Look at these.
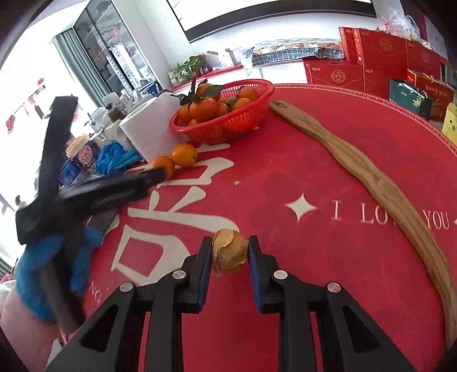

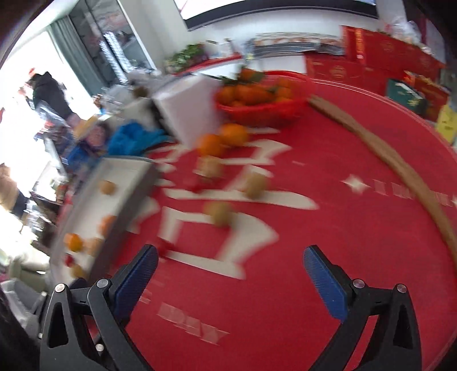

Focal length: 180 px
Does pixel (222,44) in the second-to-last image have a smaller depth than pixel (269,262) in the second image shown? No
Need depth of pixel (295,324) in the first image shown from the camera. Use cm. 4.7
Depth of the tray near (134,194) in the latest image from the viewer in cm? 21.0
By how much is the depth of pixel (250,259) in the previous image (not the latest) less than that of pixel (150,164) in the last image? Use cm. 12.7
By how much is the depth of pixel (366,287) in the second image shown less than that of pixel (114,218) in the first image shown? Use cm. 18.4
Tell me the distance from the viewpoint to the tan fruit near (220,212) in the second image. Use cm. 16.1
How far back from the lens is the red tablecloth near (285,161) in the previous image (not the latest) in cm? 18.2
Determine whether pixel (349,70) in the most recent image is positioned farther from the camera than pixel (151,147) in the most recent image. Yes
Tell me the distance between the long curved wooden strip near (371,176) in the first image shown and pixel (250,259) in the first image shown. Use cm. 13.0
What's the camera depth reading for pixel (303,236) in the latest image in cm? 14.5
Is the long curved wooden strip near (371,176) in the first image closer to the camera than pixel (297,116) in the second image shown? Yes
